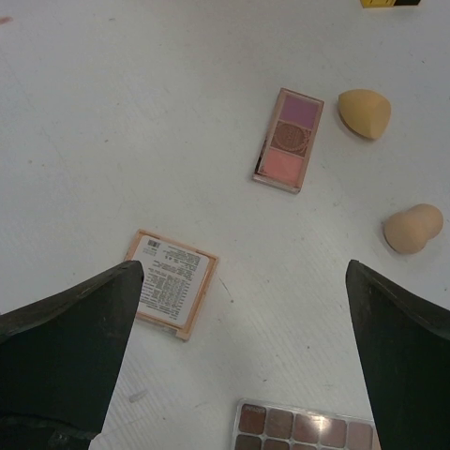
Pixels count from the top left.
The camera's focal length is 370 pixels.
width of the pink palette near column 282, row 163 ... 1.8 inches
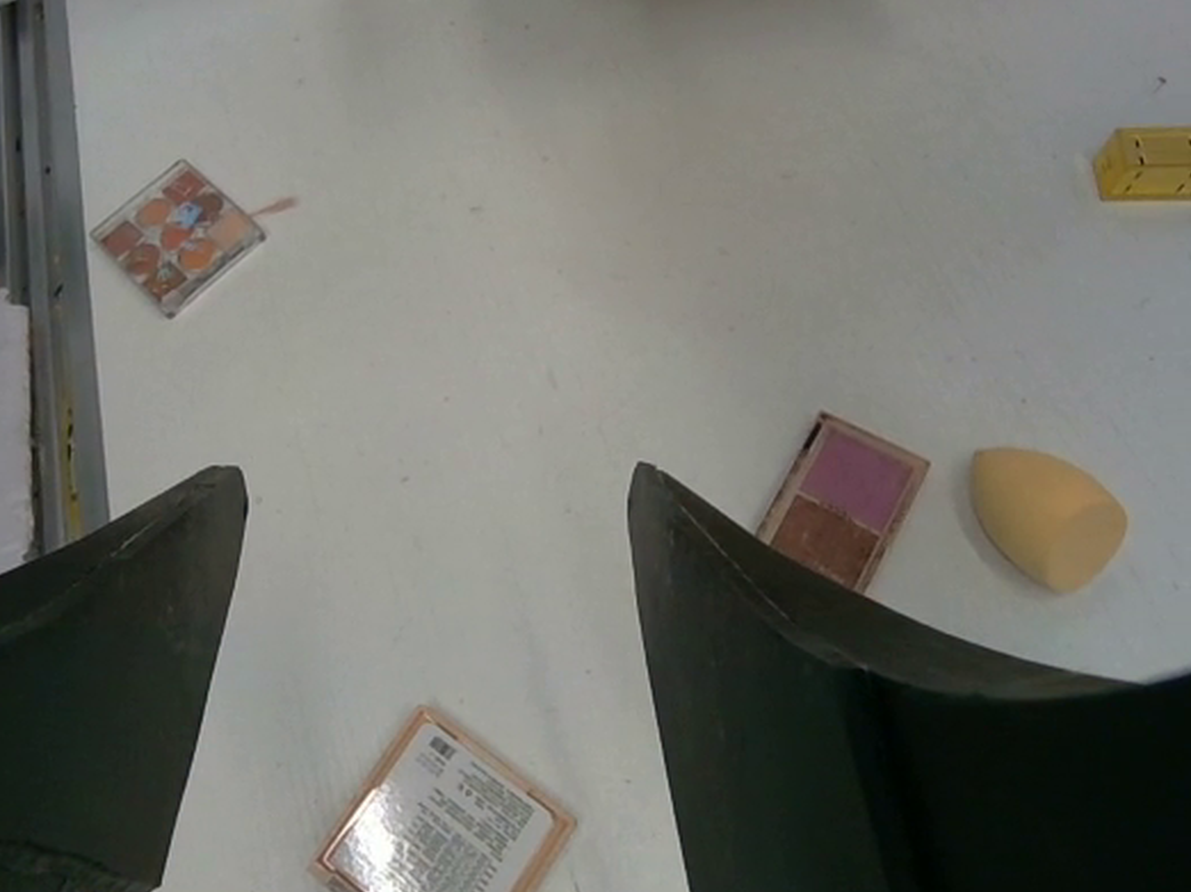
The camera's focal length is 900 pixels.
width of the pink-brown palette near column 181, row 231 ... 2.5 inches
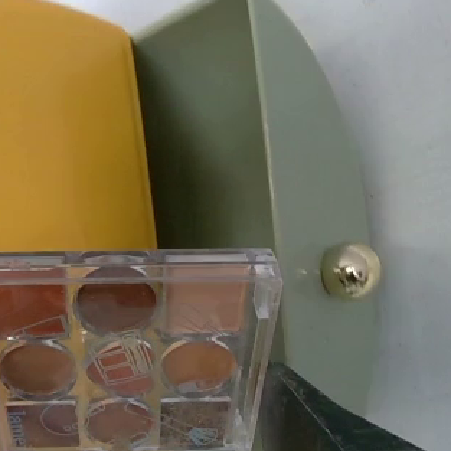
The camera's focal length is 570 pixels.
width of the metal knob near column 350, row 267 ... 0.9 inches
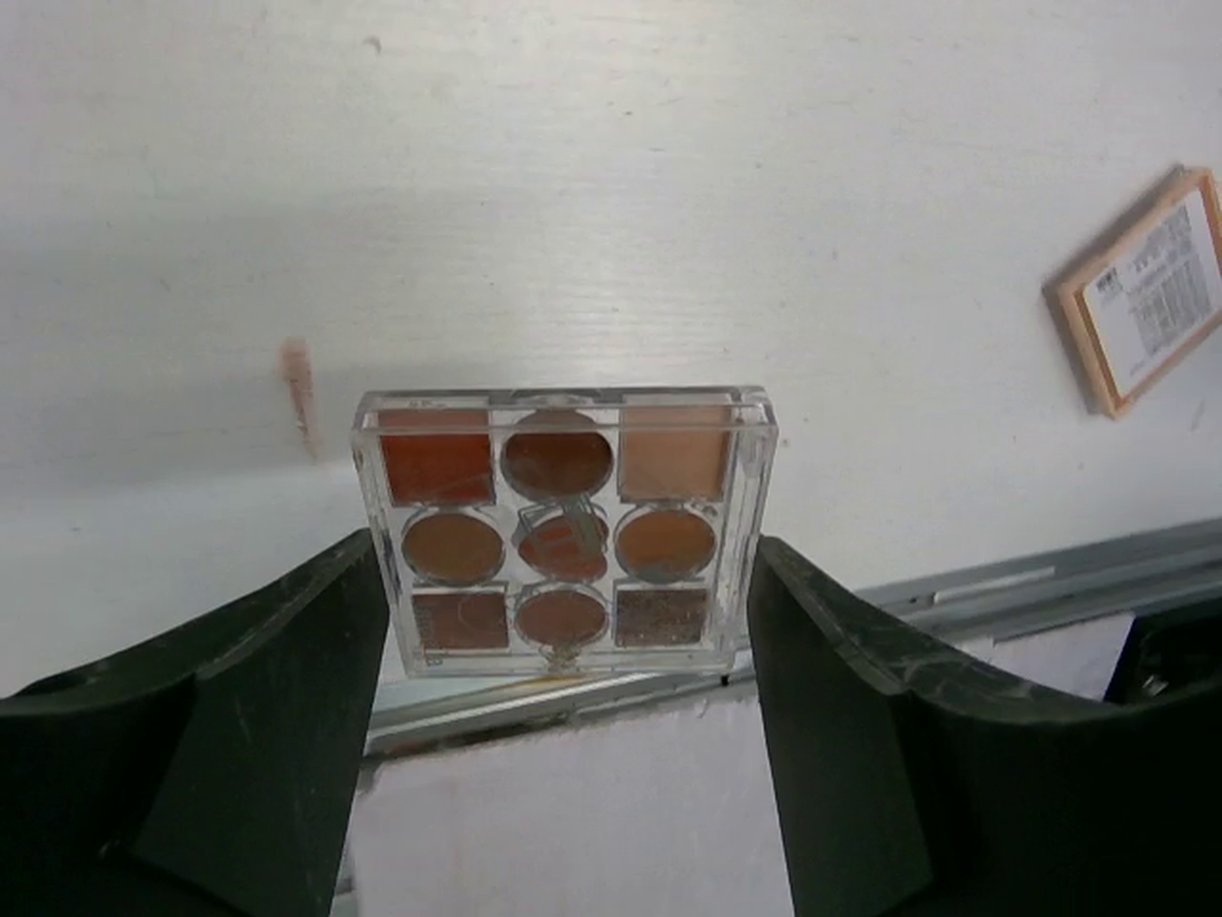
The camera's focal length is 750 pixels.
width of the nine-pan palette ... 2.8 inches
